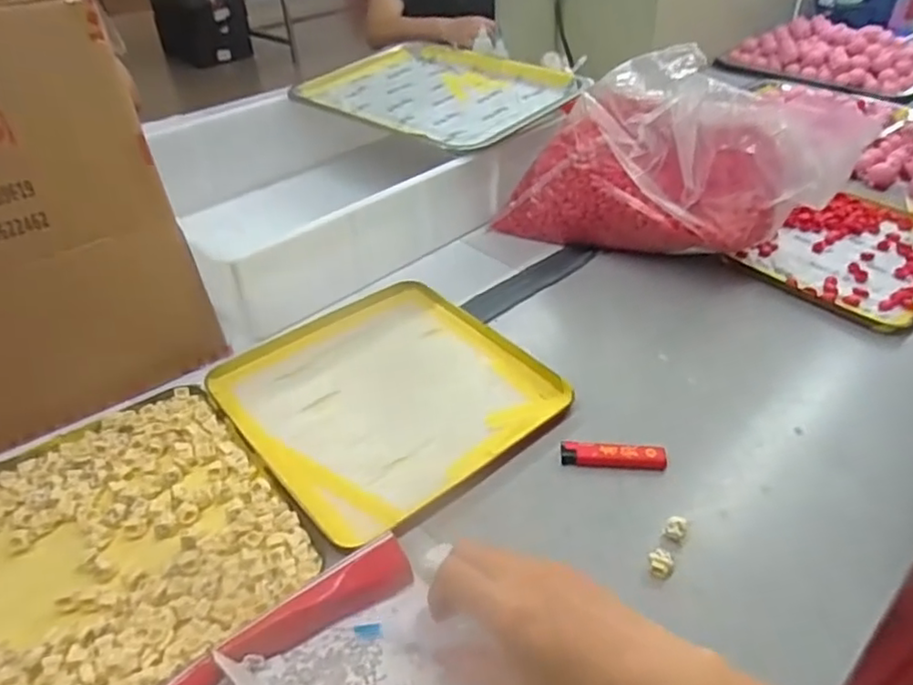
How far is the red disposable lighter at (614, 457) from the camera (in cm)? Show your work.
Opposite edges: (560, 452), (667, 459)
Real span ≈ 8.3 cm
Apparent span = √((667 - 560)² + (459 - 452)²) = 107 px
Focal length ≈ 640 px
Depth = focal length × real span / apparent span = 640 × 8.3 / 107 = 49.6 cm
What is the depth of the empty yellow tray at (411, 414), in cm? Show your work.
Opposite edges: (274, 478), (491, 327)
Real span ≈ 23.2 cm
Apparent span = √((491 - 274)² + (478 - 327)²) = 264 px
Depth = focal length × real span / apparent span = 640 × 23.2 / 264 = 56.2 cm
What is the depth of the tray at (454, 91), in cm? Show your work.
Opposite edges: (290, 97), (581, 81)
Real span ≈ 39.9 cm
Apparent span = √((581 - 290)² + (97 - 81)²) = 291 px
Depth = focal length × real span / apparent span = 640 × 39.9 / 291 = 87.8 cm
